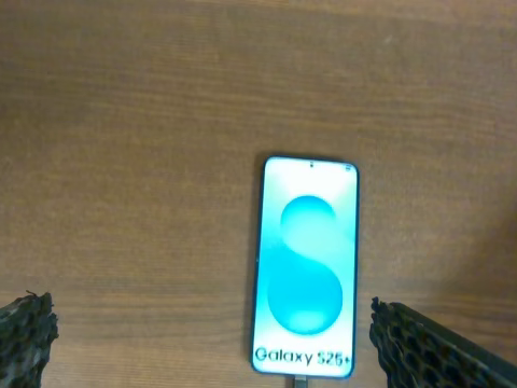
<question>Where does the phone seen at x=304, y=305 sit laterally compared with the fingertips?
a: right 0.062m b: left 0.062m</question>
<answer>a: right 0.062m</answer>
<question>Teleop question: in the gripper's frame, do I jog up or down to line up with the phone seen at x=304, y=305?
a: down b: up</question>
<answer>a: down</answer>
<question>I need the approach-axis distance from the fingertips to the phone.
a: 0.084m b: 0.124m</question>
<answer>b: 0.124m</answer>
